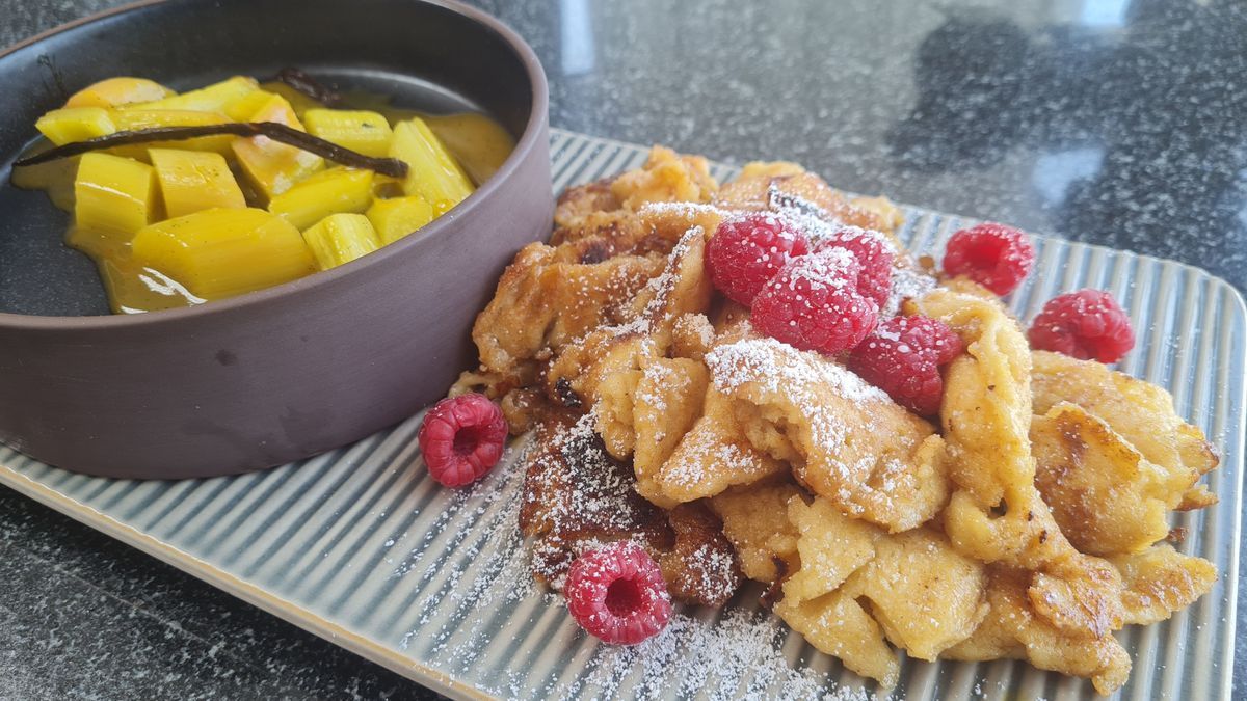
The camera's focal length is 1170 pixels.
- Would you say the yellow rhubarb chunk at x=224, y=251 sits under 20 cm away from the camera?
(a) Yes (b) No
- (b)
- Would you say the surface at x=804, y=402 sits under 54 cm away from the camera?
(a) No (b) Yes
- (b)
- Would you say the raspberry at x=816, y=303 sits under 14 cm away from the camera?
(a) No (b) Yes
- (a)
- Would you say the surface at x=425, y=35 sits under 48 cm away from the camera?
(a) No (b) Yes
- (b)
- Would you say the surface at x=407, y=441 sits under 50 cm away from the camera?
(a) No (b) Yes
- (b)
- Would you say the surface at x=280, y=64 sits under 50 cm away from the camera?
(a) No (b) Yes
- (b)
